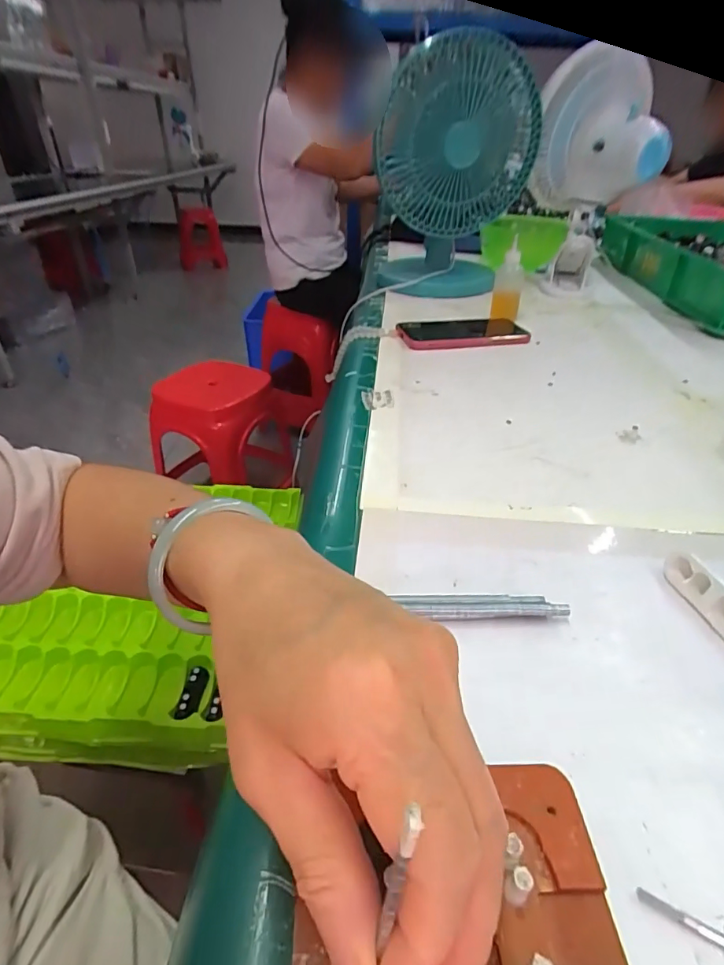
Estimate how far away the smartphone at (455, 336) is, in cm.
62.7
